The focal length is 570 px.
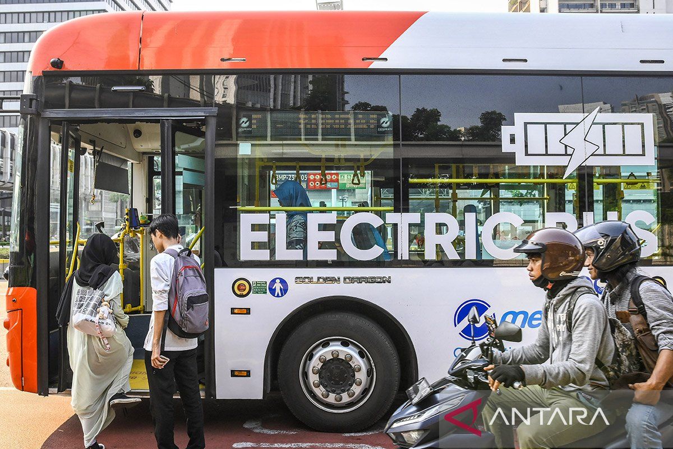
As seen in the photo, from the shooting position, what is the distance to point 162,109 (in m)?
4.98

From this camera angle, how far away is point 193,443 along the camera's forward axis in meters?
4.07

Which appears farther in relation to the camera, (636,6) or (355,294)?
(636,6)

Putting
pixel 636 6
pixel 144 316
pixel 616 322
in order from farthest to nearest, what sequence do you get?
pixel 636 6
pixel 144 316
pixel 616 322

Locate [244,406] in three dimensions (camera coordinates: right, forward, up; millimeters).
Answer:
(-941, 5797, -1867)

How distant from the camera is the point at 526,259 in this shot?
4.84m

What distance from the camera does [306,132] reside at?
4.98 metres

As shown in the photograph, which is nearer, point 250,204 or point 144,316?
point 250,204

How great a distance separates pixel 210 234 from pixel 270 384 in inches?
56.0

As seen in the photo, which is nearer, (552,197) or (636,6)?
(552,197)

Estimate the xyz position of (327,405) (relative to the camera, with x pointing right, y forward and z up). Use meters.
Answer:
(-0.08, 4.89, -1.57)

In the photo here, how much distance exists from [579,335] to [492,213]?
250cm

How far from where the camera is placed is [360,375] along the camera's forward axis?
15.9ft

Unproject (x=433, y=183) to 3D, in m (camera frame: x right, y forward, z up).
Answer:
(0.85, 4.91, 0.35)

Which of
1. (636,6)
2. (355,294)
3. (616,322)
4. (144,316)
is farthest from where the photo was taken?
(636,6)

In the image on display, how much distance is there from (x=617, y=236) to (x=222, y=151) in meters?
3.30

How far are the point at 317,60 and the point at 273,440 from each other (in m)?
3.29

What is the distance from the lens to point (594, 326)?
2449 millimetres

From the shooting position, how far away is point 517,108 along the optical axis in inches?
196

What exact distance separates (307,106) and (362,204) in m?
0.99

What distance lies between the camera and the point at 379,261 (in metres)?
4.88

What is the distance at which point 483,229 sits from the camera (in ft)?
16.0

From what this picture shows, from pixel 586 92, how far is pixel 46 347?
5.24 metres
